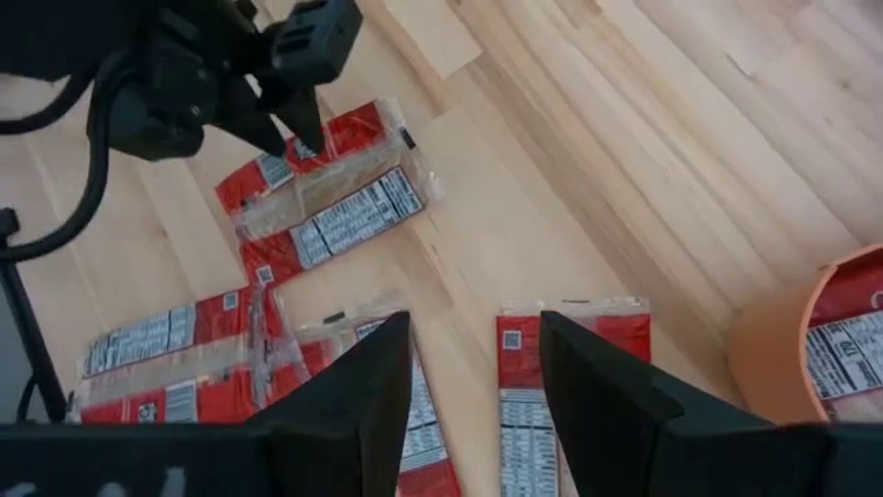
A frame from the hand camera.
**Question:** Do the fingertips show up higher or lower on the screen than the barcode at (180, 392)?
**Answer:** higher

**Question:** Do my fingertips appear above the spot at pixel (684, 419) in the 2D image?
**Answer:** yes

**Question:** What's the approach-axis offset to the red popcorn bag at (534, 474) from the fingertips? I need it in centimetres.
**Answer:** 13.4

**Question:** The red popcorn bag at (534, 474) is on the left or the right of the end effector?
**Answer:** right

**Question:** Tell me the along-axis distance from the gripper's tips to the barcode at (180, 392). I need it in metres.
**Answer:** 0.181

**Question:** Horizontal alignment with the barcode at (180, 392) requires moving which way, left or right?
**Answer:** left

